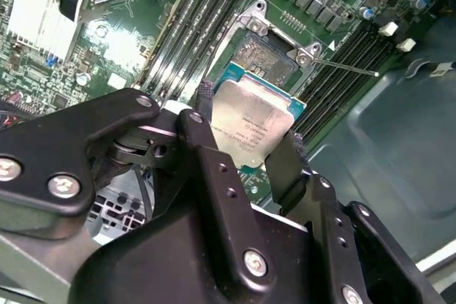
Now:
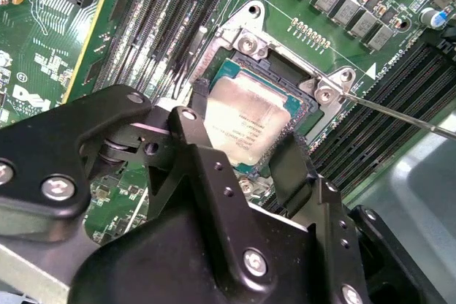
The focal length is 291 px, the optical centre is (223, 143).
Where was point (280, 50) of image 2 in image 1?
[275, 30]
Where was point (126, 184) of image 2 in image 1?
hidden
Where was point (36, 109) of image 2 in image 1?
[117, 66]
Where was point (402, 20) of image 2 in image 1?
[348, 14]
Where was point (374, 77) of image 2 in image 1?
[333, 49]
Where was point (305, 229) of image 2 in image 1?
on the gripper
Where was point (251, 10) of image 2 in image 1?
[258, 5]
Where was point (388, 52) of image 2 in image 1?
[341, 33]
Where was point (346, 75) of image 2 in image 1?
[316, 48]
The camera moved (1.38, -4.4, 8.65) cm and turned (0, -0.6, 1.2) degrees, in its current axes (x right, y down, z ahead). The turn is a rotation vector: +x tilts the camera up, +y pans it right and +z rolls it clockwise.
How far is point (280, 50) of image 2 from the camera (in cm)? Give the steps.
In image 1: (275, 30)
Lens distortion: small
Corrected for the turn = (275, 30) rotated by (0, 0.6, -1.2) degrees = (276, 29)
Parallax in y = 29 - 50 = -21 px
Pixels from centre = 29 - 143 = -114 px
Depth = (focal length × move down - pixels from centre × move ahead) / parallax = (291 × (-4.4) - (-114) × 8.65) / (-21) = (-1280.4 - (-986.1)) / (-21) = -294.3 / (-21) = 14.0 cm
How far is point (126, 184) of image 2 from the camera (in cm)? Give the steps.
In image 1: hidden, so can't triangulate
Estimated depth ≈ 18.2 cm
